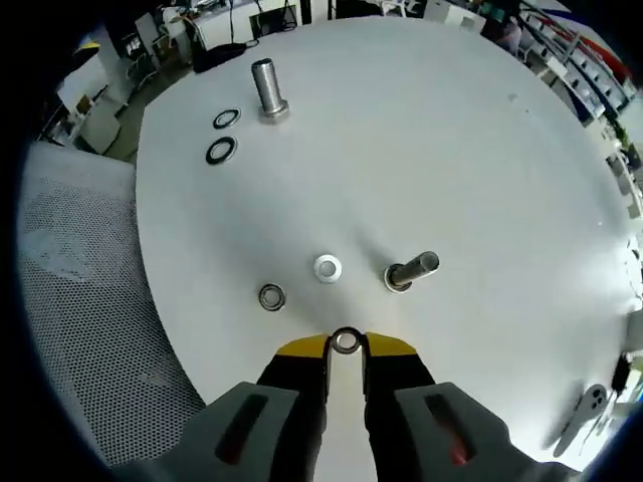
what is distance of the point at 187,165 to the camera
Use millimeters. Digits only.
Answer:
171
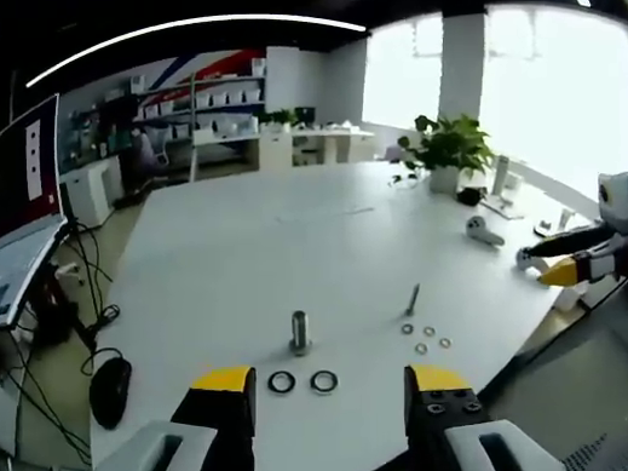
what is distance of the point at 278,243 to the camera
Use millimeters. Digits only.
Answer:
589
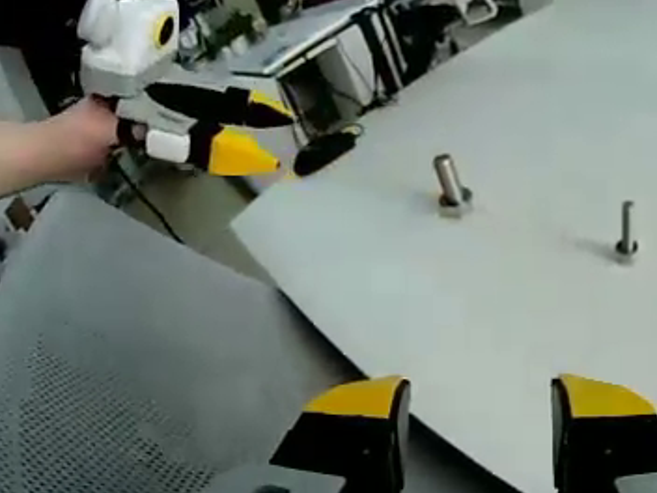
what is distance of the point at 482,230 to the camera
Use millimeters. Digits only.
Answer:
356
